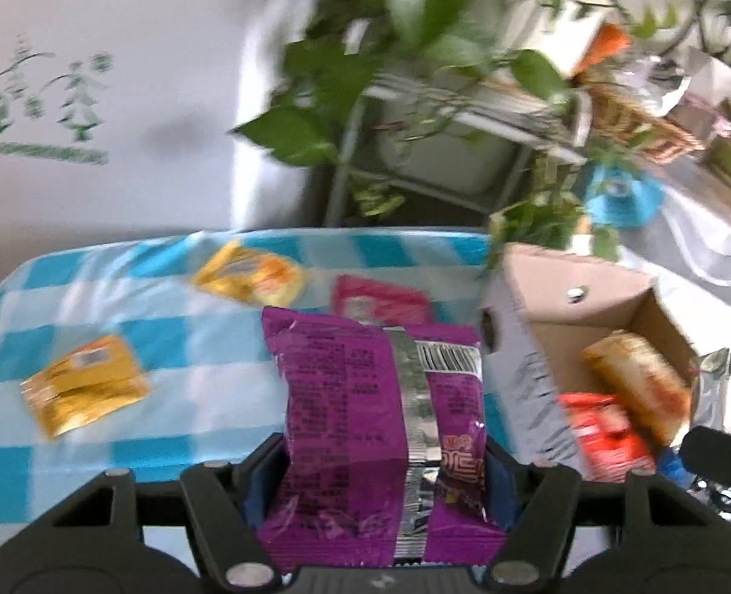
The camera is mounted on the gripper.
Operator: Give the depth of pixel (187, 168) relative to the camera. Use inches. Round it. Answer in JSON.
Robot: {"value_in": 15}
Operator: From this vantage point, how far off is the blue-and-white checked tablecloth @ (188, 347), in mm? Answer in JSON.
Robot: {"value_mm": 312}
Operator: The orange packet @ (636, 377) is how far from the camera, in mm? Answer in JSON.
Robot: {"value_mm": 307}
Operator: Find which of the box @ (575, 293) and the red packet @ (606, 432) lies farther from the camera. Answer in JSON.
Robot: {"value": "box"}
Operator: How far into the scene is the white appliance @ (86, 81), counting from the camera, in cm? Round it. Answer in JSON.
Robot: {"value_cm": 34}
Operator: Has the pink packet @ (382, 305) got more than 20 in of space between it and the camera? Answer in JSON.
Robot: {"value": false}
